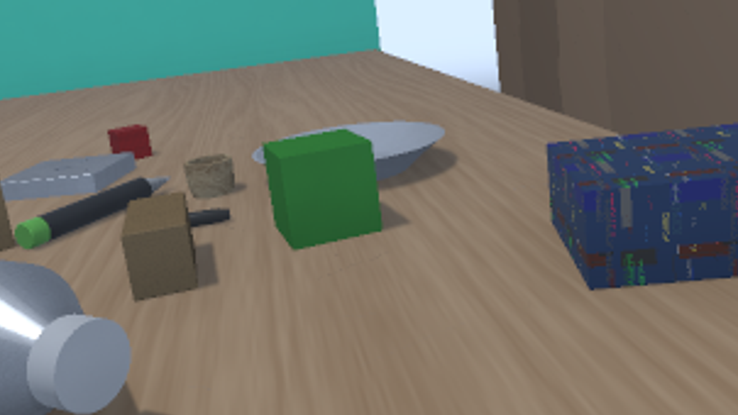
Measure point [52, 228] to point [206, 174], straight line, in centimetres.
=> 11.1 cm
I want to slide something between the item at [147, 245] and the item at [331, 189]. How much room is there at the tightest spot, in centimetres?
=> 5.0 cm
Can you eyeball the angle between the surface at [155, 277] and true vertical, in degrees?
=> 0 degrees
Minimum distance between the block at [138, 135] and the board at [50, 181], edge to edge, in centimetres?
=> 3.1 cm
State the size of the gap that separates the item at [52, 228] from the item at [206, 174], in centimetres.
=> 2.7 cm
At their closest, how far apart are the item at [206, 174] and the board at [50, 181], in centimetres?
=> 10.0 cm
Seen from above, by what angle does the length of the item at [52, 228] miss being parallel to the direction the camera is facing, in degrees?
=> 29 degrees
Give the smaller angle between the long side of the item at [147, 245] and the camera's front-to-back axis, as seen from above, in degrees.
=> 12 degrees
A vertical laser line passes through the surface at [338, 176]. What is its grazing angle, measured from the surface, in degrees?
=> 0 degrees
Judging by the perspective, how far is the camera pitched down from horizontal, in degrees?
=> 17 degrees
